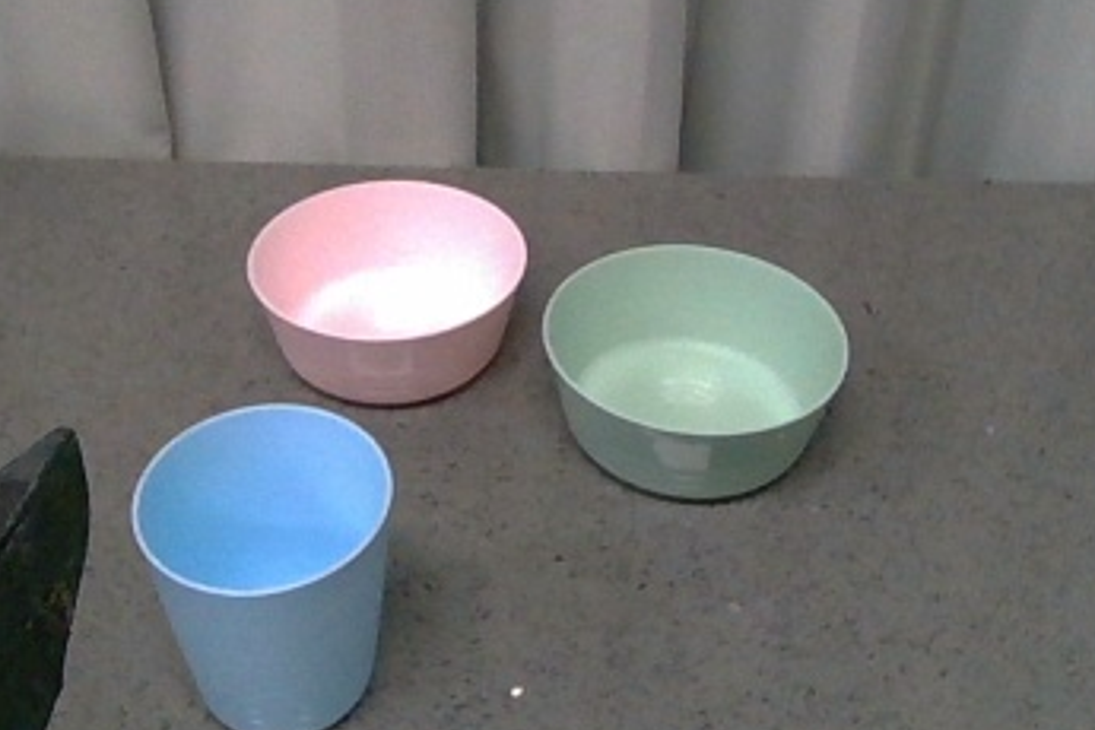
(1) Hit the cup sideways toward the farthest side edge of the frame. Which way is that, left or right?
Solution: right
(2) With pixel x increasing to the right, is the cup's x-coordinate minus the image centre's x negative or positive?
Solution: negative
